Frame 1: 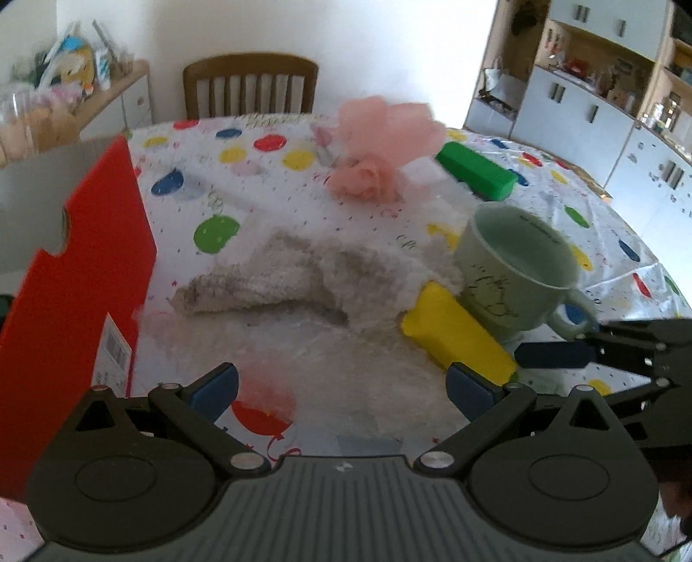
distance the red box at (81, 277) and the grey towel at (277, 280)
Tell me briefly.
My estimate is 4.7in.

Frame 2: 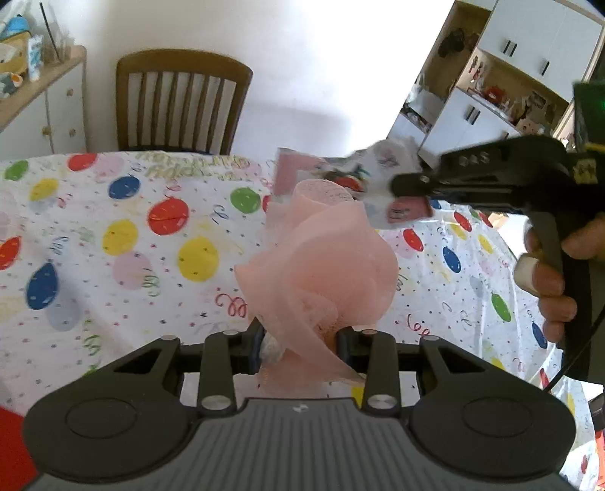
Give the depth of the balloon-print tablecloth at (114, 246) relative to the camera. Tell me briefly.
8.7in from the camera.

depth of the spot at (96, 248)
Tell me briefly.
About 8.3in from the camera.

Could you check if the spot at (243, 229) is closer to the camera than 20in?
Yes.

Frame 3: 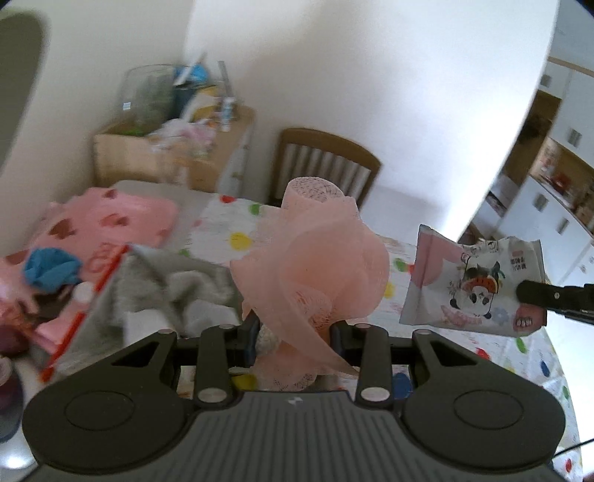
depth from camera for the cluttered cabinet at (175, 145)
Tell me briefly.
Estimated at 20.3in.

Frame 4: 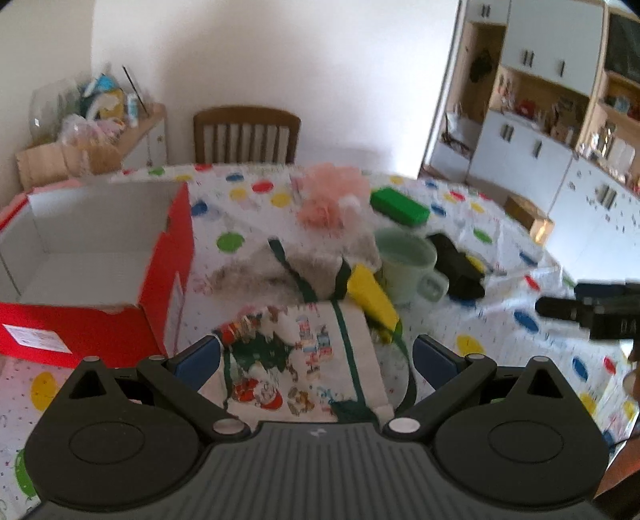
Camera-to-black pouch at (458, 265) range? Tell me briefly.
The camera is 16.3in from the black pouch at (458, 265).

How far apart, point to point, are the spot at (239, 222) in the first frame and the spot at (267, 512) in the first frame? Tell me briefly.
I get 10.3in.

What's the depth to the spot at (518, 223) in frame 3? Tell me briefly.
Roughly 80.0in from the viewpoint.

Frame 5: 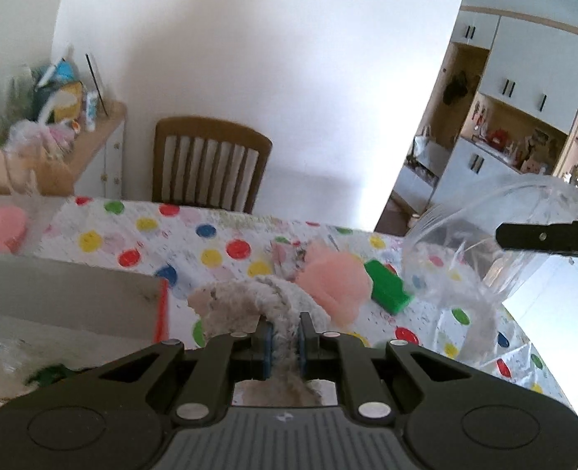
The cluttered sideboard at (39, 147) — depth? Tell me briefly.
Close to 18.8in.

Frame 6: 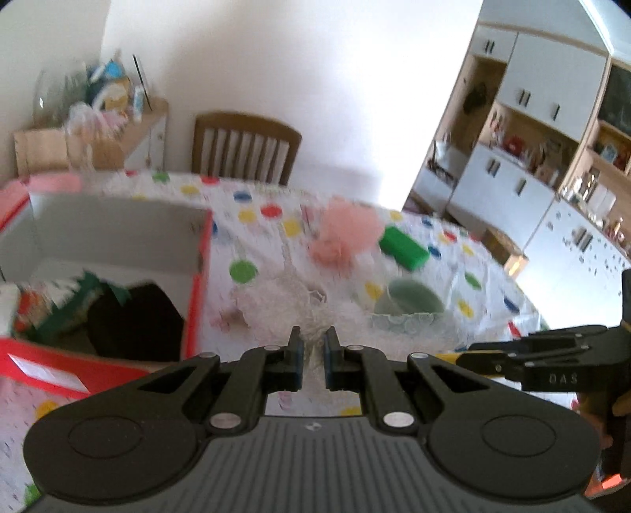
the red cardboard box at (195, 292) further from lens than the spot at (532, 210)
No.

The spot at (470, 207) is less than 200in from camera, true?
Yes.

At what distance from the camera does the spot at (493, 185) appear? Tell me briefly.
Depth: 85.9in.

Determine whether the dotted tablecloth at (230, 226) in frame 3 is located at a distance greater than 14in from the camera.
Yes.

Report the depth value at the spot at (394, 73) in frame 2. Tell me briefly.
It's 38.4in away.

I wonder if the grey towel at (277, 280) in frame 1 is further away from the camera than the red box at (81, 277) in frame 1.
Yes.

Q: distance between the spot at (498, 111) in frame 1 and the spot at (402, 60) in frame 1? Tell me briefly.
That's roughly 72.8in.

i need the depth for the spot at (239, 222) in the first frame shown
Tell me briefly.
About 10.8in from the camera.

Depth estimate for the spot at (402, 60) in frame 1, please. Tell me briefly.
Depth: 39.5in.

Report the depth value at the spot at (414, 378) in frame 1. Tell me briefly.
The depth is 7.3in.

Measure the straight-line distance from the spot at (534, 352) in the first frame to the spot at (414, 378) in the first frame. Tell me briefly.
3.4in or so.

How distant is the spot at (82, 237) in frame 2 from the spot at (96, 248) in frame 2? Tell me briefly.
It comes to 1.0in.

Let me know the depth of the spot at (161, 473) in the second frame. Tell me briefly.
Looks like 1.3in.

